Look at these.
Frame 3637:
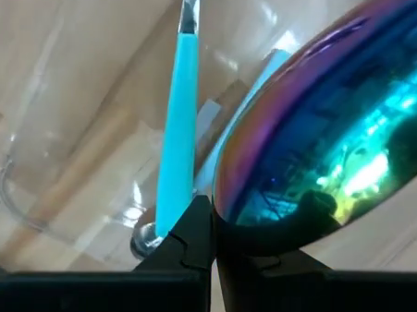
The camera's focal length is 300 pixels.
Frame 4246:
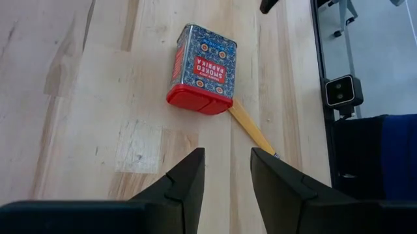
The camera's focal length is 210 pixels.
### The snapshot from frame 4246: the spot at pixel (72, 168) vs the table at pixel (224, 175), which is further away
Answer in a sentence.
From the camera's viewpoint, the farther of the spot at pixel (72, 168) and the table at pixel (224, 175) is the table at pixel (224, 175).

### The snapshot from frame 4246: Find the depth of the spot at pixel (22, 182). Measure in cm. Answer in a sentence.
The distance between the lens and the spot at pixel (22, 182) is 16.7 centimetres.

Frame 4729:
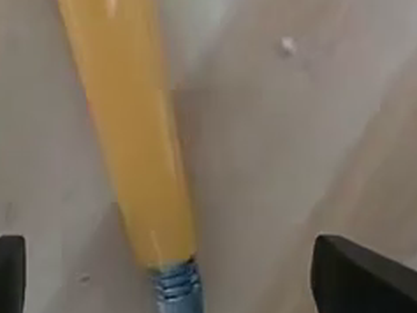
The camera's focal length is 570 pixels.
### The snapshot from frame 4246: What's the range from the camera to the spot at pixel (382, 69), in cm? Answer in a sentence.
The spot at pixel (382, 69) is at a depth of 235.0 centimetres.

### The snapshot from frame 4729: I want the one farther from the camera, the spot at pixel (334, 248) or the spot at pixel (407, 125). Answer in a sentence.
Given the spot at pixel (334, 248) and the spot at pixel (407, 125), the farther one from the lens is the spot at pixel (407, 125).

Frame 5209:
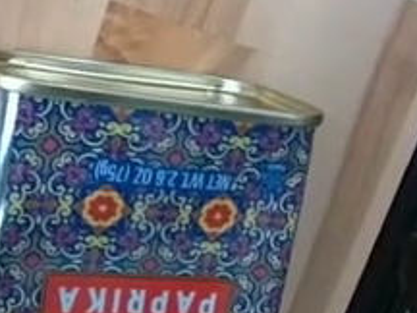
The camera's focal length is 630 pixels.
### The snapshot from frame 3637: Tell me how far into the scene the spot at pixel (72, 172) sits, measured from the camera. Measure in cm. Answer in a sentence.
Relative to the camera, the spot at pixel (72, 172) sits at a depth of 17.7 centimetres.

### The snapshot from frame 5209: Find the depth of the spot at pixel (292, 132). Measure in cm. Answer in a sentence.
The spot at pixel (292, 132) lies at roughly 11.9 centimetres from the camera.

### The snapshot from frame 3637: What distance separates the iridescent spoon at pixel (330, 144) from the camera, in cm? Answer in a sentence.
In camera coordinates, the iridescent spoon at pixel (330, 144) has a depth of 5.8 centimetres.

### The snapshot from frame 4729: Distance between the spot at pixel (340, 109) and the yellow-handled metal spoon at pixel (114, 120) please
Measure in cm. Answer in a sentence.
Going straight from the spot at pixel (340, 109) to the yellow-handled metal spoon at pixel (114, 120) covers 5.5 centimetres.

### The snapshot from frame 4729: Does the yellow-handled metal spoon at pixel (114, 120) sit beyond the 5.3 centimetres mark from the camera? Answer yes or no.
yes

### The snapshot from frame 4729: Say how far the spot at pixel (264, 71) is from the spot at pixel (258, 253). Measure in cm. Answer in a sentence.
The actual distance between the spot at pixel (264, 71) and the spot at pixel (258, 253) is close to 4.2 centimetres.

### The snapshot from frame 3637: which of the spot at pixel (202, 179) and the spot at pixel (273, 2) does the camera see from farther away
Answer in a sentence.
Between the spot at pixel (202, 179) and the spot at pixel (273, 2), the one lying at greater depth is the spot at pixel (202, 179).

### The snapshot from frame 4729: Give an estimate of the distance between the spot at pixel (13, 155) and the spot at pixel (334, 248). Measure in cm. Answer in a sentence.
Measured point to point, the spot at pixel (13, 155) and the spot at pixel (334, 248) are 6.3 centimetres apart.

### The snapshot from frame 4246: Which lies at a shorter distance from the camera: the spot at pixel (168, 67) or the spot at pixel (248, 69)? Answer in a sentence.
Depth-wise, of the spot at pixel (168, 67) and the spot at pixel (248, 69), the nearer is the spot at pixel (168, 67).

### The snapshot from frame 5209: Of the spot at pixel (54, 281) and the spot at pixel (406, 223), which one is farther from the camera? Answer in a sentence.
Seen from the camera, of the spot at pixel (406, 223) and the spot at pixel (54, 281) the further one is the spot at pixel (406, 223).

